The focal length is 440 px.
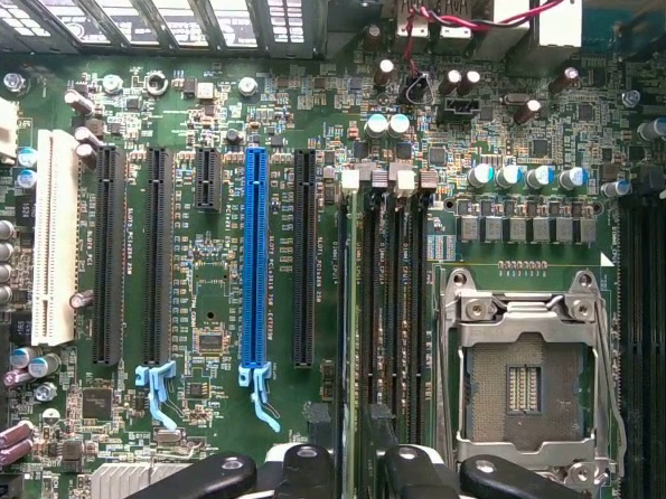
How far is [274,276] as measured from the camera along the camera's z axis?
0.19 metres

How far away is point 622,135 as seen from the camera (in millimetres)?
202

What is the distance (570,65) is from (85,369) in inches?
10.06

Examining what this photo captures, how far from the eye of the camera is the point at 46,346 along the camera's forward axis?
7.27 inches

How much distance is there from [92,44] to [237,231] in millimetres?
101

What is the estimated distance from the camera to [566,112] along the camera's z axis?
0.20m

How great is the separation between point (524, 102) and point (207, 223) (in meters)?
0.15

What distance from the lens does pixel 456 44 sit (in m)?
0.19

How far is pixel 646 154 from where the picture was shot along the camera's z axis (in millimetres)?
203

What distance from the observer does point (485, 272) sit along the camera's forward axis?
197 millimetres

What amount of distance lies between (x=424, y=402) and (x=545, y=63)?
154mm

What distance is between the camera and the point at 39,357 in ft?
0.59

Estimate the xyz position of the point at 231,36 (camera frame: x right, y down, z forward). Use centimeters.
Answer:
(-4.2, -8.8, 18.1)

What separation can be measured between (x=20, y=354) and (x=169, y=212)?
85 mm

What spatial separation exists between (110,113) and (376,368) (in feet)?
0.53

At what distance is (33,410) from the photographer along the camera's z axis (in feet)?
0.61

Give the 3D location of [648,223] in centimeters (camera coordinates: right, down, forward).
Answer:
(14.2, -1.2, 19.8)

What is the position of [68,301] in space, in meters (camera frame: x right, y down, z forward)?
(-0.108, 0.021, 0.177)
